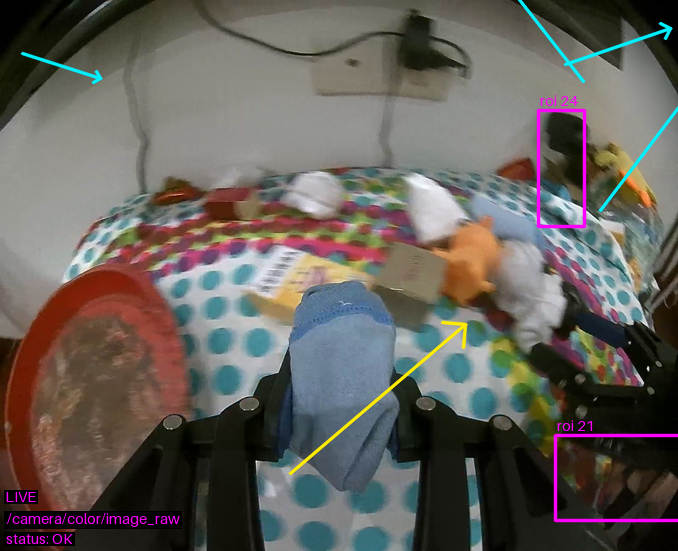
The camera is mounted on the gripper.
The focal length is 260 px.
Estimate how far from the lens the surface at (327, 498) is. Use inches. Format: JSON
{"value_in": 4.8}
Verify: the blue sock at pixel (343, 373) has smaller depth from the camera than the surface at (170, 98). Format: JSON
{"value": true}
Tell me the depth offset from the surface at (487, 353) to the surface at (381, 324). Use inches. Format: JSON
{"value_in": -3.4}
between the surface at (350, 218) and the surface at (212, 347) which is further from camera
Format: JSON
{"value": "surface at (350, 218)"}
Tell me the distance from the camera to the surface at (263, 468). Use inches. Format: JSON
{"value_in": 5.3}
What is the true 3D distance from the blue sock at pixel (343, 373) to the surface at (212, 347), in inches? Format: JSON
{"value_in": 6.0}
